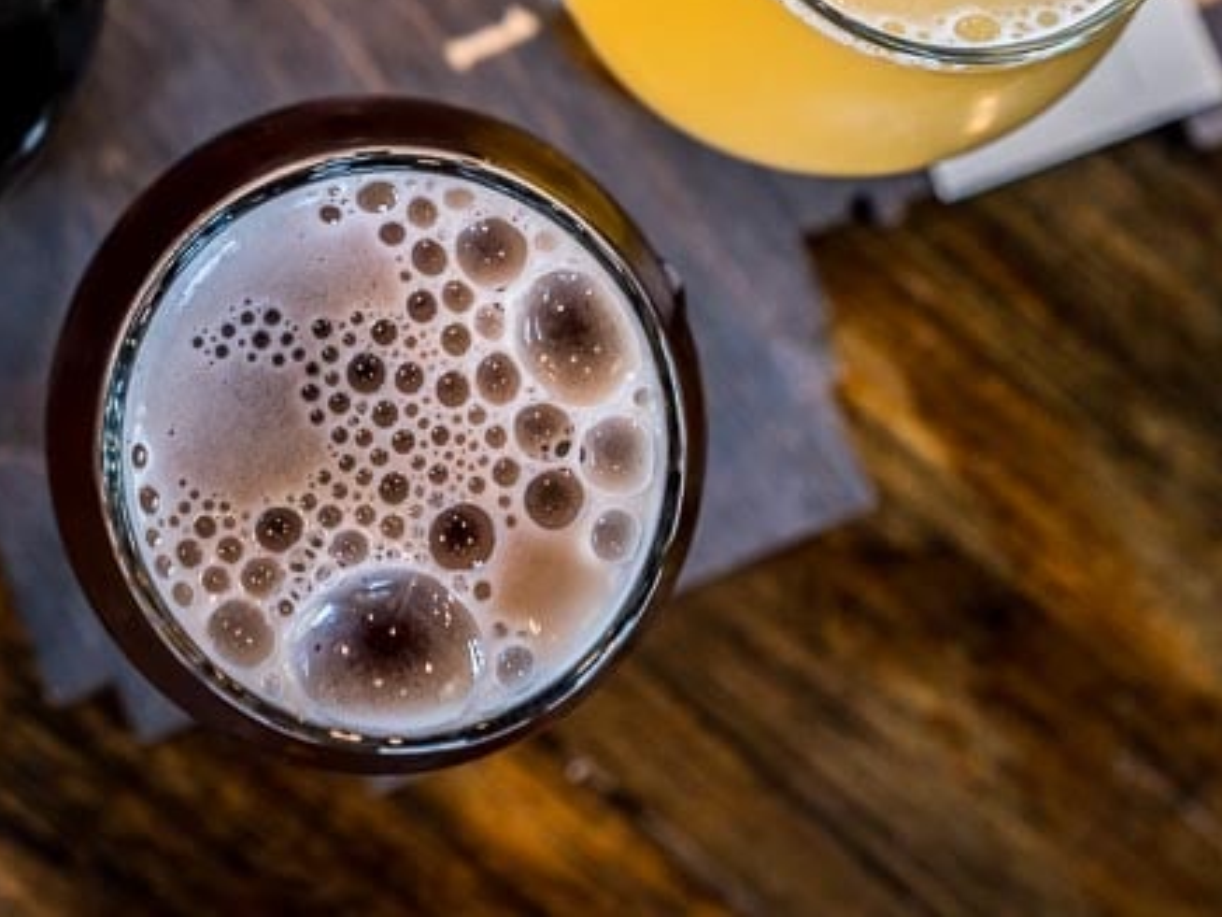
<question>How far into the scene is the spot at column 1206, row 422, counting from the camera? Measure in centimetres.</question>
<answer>It's roughly 43.3 cm from the lens.</answer>
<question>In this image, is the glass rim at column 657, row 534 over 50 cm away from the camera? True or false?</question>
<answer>False.</answer>
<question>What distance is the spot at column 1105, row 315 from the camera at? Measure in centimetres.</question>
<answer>Close to 43.0 cm.</answer>
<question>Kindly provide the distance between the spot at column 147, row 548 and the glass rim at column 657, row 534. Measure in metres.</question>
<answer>My estimate is 0.061 m.</answer>
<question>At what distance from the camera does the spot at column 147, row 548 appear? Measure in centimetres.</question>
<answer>I'd say 34.1 cm.</answer>
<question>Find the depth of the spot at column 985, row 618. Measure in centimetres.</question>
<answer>42.9 cm.</answer>
